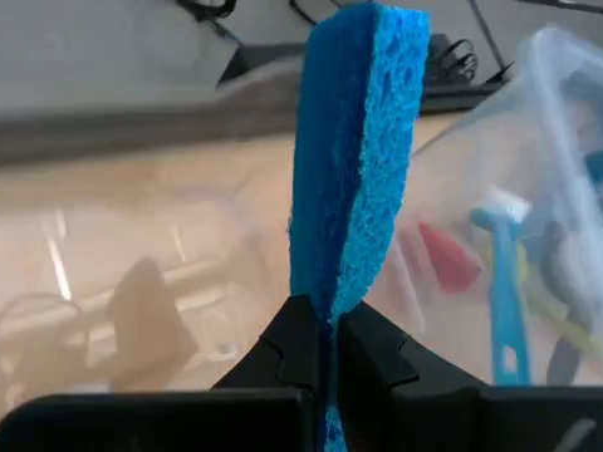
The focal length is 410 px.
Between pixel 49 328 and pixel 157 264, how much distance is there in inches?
2.30

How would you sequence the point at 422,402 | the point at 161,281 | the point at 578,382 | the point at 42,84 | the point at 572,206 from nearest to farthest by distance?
the point at 422,402 → the point at 572,206 → the point at 161,281 → the point at 578,382 → the point at 42,84

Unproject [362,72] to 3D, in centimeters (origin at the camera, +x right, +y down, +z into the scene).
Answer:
(1.1, -2.7, 7.2)

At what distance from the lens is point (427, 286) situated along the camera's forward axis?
0.954 ft

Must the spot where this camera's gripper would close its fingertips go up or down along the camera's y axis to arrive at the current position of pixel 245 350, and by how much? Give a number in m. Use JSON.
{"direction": "down", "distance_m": 0.050}

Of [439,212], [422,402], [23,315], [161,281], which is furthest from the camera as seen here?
[439,212]

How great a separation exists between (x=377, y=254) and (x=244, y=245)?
0.166 meters

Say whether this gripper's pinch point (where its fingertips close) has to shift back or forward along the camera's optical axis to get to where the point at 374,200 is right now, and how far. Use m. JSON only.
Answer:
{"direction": "back", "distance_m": 0.029}

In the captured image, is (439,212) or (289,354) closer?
(289,354)

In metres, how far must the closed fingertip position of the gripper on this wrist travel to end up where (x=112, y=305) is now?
0.131

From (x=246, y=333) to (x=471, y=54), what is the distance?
95.7 cm

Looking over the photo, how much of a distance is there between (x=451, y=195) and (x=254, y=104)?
15.3cm

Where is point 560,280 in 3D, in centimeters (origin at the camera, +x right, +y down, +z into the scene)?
(13.3, 2.8, 21.4)

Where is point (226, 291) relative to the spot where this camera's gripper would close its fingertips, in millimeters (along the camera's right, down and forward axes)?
(-47, 17, 120)

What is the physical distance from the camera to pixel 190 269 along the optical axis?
22.2 cm

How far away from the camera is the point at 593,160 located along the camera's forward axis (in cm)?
30.3

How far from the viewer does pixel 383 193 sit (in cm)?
8.1

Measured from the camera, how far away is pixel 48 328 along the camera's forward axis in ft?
0.585

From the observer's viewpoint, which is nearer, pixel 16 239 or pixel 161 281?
pixel 16 239

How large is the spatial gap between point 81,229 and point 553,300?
0.816ft

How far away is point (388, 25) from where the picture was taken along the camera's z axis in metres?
0.070

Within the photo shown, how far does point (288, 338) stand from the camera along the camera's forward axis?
74 millimetres

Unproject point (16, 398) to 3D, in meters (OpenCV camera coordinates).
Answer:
(-0.122, 0.074, 0.164)

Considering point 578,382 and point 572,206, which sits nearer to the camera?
point 572,206

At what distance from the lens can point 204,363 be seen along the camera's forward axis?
211 mm

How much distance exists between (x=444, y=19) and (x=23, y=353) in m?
2.494

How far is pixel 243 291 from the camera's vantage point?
0.769 ft
